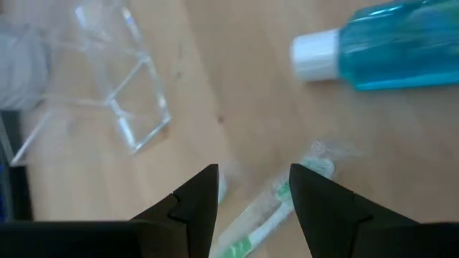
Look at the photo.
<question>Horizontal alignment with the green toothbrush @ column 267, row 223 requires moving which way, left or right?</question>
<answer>My answer: right.</answer>
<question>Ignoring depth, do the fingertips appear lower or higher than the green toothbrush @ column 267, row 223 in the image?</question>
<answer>The fingertips are higher in the image.</answer>
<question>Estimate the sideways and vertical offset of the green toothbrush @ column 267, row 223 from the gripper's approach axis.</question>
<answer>It's 11 mm to the right and 43 mm down.</answer>
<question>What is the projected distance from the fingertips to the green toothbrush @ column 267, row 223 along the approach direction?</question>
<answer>Looks like 14 mm.</answer>
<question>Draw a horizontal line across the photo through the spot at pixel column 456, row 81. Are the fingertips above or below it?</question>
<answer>In the photo, the fingertips are below the spot at pixel column 456, row 81.</answer>
